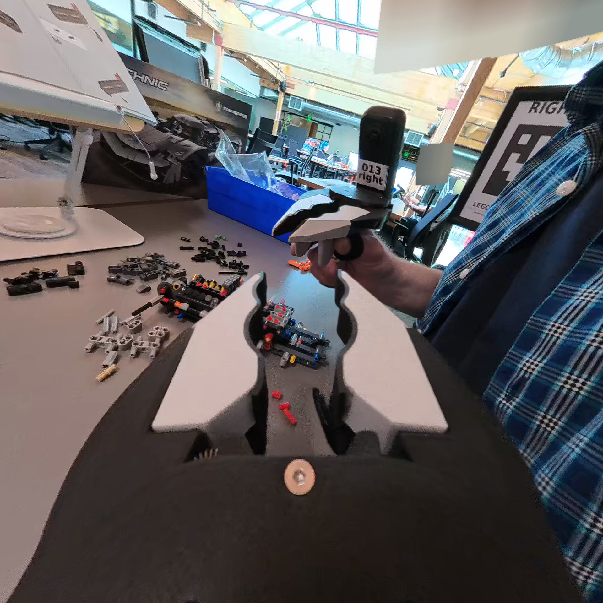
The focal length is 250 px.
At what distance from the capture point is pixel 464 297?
24.9 cm

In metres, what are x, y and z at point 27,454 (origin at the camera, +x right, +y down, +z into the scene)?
(-0.169, 0.095, 0.156)

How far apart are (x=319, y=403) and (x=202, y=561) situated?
0.218 m

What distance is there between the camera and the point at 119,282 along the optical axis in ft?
1.037

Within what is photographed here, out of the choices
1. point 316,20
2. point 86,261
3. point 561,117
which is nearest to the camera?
point 86,261

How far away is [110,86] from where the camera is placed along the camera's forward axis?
14.56 inches

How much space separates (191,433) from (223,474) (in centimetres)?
1.6

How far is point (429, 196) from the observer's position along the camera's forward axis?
2.598m

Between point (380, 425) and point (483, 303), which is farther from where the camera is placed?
point (483, 303)

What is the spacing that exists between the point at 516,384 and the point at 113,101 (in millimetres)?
567

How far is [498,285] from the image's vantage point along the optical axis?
21.1cm

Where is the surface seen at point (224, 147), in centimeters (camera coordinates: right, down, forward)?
(-17.5, -34.9, 57.3)

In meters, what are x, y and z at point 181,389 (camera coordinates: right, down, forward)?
(-0.033, 0.025, 0.071)

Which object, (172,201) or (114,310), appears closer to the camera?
(114,310)

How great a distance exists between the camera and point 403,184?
4.665m

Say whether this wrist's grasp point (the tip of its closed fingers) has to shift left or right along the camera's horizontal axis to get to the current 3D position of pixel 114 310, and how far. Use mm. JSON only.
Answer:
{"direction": "left", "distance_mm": 205}

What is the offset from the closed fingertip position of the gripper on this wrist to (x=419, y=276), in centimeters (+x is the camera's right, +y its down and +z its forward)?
(16.5, -1.9, 20.2)

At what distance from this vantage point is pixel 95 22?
0.392 m

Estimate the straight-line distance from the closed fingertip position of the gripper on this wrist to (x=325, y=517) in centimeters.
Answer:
12.0

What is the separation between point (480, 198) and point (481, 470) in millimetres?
808

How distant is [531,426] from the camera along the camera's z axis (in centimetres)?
14.2

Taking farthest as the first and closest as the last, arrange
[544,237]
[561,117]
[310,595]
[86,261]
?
[561,117], [86,261], [544,237], [310,595]

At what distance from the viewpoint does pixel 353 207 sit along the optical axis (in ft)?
0.871

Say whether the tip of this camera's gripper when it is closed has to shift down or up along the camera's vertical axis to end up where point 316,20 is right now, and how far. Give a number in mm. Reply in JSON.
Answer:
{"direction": "up", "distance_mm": 5332}

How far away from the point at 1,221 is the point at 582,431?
610 mm

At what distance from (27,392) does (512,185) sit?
0.464m

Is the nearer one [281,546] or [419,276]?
[281,546]
